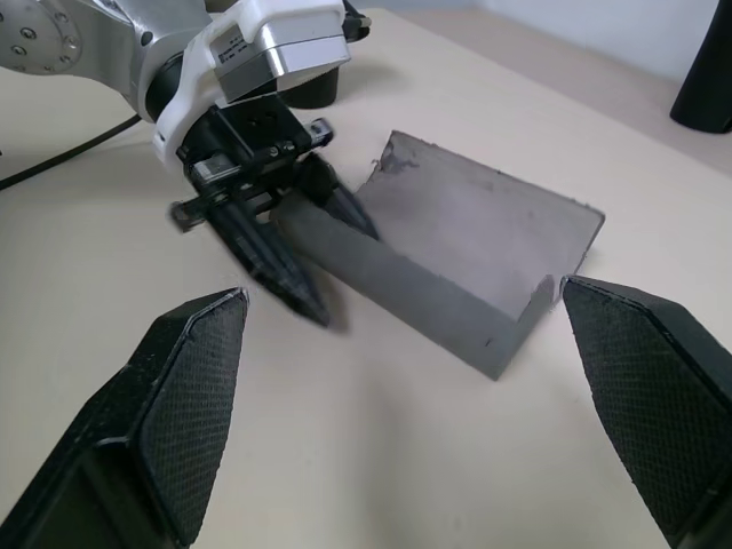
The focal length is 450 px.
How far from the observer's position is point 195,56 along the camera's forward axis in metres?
0.19

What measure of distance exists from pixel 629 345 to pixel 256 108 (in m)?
0.20

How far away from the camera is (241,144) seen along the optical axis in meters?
0.21

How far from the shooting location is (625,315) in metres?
0.08

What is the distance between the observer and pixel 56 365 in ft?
0.64

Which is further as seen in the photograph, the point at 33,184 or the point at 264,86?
the point at 33,184

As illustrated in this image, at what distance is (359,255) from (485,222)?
98mm

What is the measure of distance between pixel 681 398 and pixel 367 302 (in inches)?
6.84

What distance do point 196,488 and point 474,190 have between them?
9.68 inches

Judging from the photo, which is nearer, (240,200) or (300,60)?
(300,60)

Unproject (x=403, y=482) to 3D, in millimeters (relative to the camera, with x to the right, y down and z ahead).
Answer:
(15, 77, 166)

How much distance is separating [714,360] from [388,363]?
0.496 ft

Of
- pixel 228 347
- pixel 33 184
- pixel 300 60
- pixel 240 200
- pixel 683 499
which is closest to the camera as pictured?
pixel 683 499

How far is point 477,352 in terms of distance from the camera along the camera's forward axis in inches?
8.02

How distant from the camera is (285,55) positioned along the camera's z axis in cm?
16.0

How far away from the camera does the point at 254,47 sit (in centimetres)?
16.2

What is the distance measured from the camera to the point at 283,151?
22.2 centimetres

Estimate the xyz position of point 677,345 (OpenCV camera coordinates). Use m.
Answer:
(0.046, 0.011, 0.066)

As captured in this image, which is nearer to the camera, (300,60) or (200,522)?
(200,522)

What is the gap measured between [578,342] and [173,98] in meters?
0.20

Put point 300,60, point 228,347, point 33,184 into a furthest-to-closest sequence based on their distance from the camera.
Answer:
point 33,184 → point 300,60 → point 228,347

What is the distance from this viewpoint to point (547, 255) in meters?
0.26

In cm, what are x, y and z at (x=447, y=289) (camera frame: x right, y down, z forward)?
(3.9, 0.7, 20.7)
